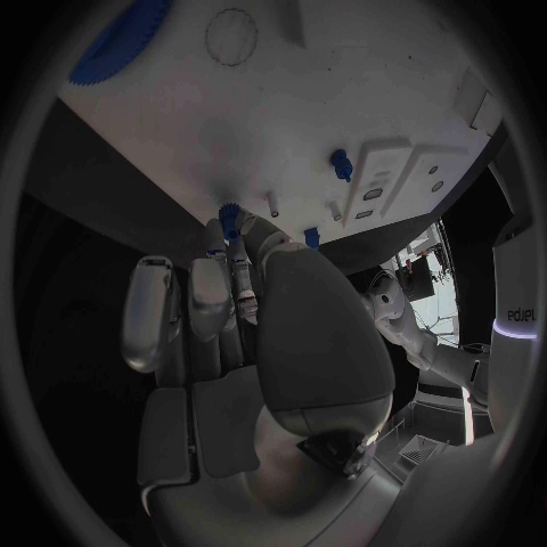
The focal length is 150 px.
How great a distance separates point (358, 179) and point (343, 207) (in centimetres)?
4.8

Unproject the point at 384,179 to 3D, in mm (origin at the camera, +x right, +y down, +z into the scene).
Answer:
(120, -78, 121)

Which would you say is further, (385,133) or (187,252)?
(187,252)

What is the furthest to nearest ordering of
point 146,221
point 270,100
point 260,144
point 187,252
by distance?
1. point 187,252
2. point 146,221
3. point 260,144
4. point 270,100

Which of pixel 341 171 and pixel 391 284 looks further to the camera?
pixel 391 284

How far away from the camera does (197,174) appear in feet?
0.324

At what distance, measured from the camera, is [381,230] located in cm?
25.9

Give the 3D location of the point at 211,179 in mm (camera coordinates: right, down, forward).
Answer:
(-45, -59, 106)

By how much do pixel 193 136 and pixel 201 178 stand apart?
1.23 inches

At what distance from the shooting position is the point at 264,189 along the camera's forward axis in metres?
0.129

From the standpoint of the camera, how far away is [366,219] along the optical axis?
19.8cm

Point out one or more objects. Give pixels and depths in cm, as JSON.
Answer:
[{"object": "board", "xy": [263, 103], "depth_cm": 6.6}]

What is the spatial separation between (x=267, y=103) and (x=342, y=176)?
71 millimetres

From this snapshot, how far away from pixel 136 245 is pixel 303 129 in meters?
0.214

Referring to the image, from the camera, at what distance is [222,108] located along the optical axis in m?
0.064

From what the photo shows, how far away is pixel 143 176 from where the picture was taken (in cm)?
8.4

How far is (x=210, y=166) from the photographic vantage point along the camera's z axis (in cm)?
9.6

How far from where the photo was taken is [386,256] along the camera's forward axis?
473 millimetres
